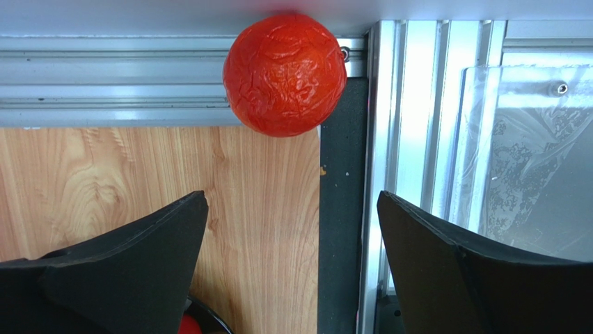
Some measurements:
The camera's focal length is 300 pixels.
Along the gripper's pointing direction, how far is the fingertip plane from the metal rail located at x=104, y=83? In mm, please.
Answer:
118
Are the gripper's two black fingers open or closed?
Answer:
Open
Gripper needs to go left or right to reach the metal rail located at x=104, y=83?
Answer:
left
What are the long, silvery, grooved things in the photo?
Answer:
Metal rails
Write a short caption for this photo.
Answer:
Robot gripper above a wood-grain surface and metal rails
